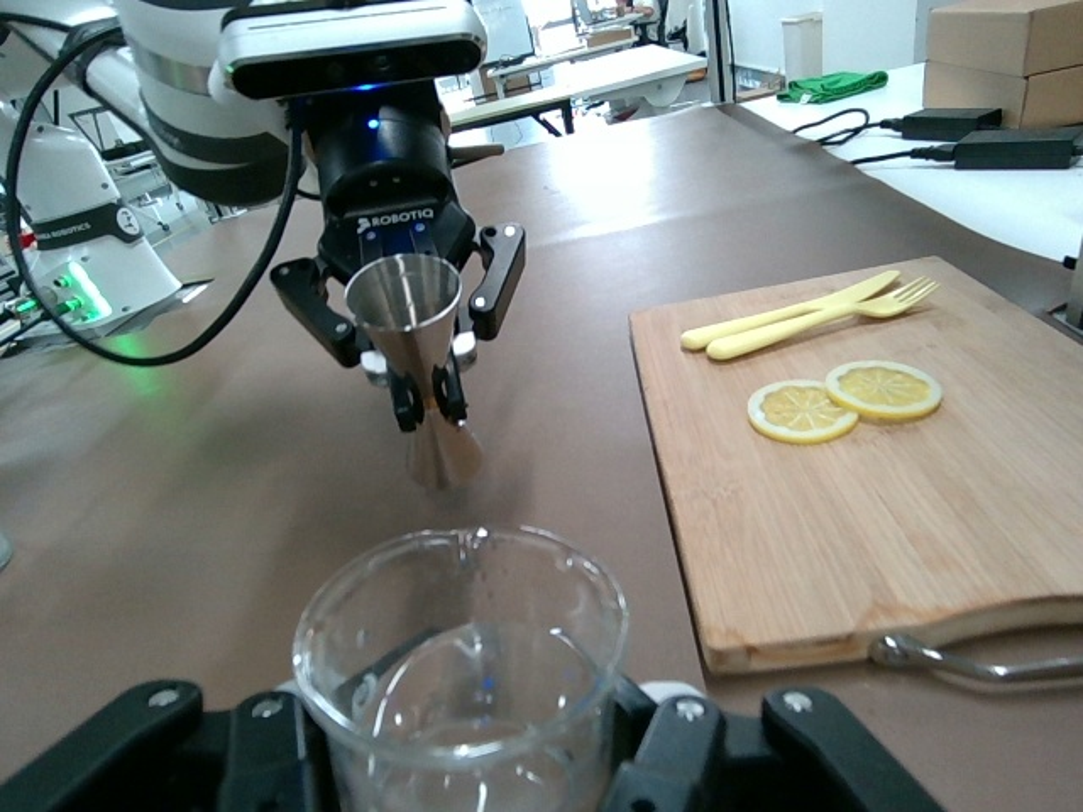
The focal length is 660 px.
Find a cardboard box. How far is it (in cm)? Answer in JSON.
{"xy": [1043, 100], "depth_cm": 76.8}
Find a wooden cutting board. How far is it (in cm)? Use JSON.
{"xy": [934, 528], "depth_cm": 27.2}
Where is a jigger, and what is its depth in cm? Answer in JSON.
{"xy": [403, 295], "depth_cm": 26.6}
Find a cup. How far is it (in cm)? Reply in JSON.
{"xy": [461, 652], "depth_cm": 17.0}
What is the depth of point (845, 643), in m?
0.240
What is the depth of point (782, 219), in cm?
68.9
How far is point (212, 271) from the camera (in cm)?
105.4
